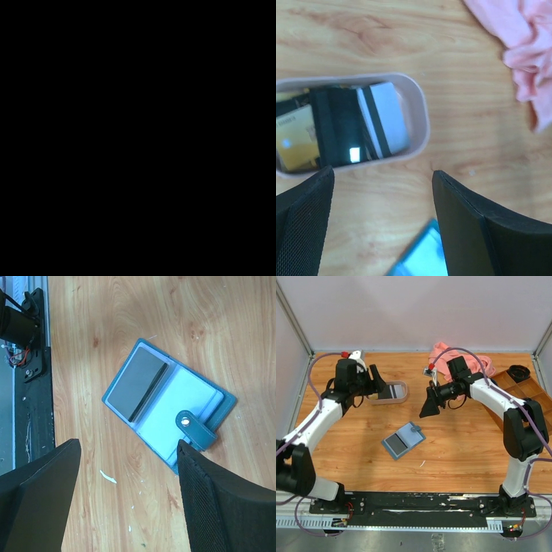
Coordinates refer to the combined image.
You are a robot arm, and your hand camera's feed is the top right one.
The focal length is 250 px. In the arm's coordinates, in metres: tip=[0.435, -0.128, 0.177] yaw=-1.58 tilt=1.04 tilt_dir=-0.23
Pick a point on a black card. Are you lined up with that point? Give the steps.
Black card: pixel (337, 126)
Going straight down, the gripper lands at: (343, 170)
Gap right in the picture ≈ -0.008 m
Gap up in the picture ≈ 0.047 m
Picture right, in the arm's axes = (cos(yaw), sin(yaw)) = (cos(-1.58), sin(-1.58)) = (-0.009, -1.000)
Picture up, in the arm's axes = (-sin(yaw), cos(yaw)) = (1.000, -0.009)
Move = gap right × picture right + gap up × picture up = -0.008 × (-0.009, -1.000) + 0.047 × (1.000, -0.009) = (0.047, 0.008) m
Target = tip + move = (0.435, -0.128) + (0.047, 0.008) = (0.482, -0.120) m
Distance to move = √(0.047² + 0.008²) = 0.048 m
Lined up (within 0.02 m)? 0.048 ≥ 0.02, so no
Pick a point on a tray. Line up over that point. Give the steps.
Tray: pixel (422, 121)
Going straight down, the gripper lands at: (343, 170)
Gap right in the picture ≈ 0.095 m
Gap up in the picture ≈ 0.062 m
Picture right, in the arm's axes = (cos(yaw), sin(yaw)) = (cos(-1.58), sin(-1.58)) = (-0.009, -1.000)
Picture up, in the arm's axes = (-sin(yaw), cos(yaw)) = (1.000, -0.009)
Move = gap right × picture right + gap up × picture up = 0.095 × (-0.009, -1.000) + 0.062 × (1.000, -0.009) = (0.061, -0.096) m
Target = tip + move = (0.435, -0.128) + (0.061, -0.096) = (0.496, -0.224) m
Distance to move = √(0.061² + (-0.096)²) = 0.114 m
Already lined up (within 0.02 m)? 0.114 ≥ 0.02, so no
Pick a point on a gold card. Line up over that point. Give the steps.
Gold card: pixel (292, 138)
Going straight down, the gripper lands at: (343, 170)
Gap right in the picture ≈ -0.053 m
Gap up in the picture ≈ 0.033 m
Picture right, in the arm's axes = (cos(yaw), sin(yaw)) = (cos(-1.58), sin(-1.58)) = (-0.009, -1.000)
Picture up, in the arm's axes = (-sin(yaw), cos(yaw)) = (1.000, -0.009)
Move = gap right × picture right + gap up × picture up = -0.053 × (-0.009, -1.000) + 0.033 × (1.000, -0.009) = (0.033, 0.053) m
Target = tip + move = (0.435, -0.128) + (0.033, 0.053) = (0.468, -0.075) m
Distance to move = √(0.033² + 0.053²) = 0.062 m
Already lined up (within 0.02 m)? 0.062 ≥ 0.02, so no
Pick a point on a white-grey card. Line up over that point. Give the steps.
White-grey card: pixel (386, 118)
Going straight down, the gripper lands at: (343, 170)
Gap right in the picture ≈ 0.053 m
Gap up in the picture ≈ 0.064 m
Picture right, in the arm's axes = (cos(yaw), sin(yaw)) = (cos(-1.58), sin(-1.58)) = (-0.009, -1.000)
Picture up, in the arm's axes = (-sin(yaw), cos(yaw)) = (1.000, -0.009)
Move = gap right × picture right + gap up × picture up = 0.053 × (-0.009, -1.000) + 0.064 × (1.000, -0.009) = (0.064, -0.054) m
Target = tip + move = (0.435, -0.128) + (0.064, -0.054) = (0.499, -0.182) m
Distance to move = √(0.064² + (-0.054)²) = 0.084 m
Already lined up (within 0.02 m)? 0.084 ≥ 0.02, so no
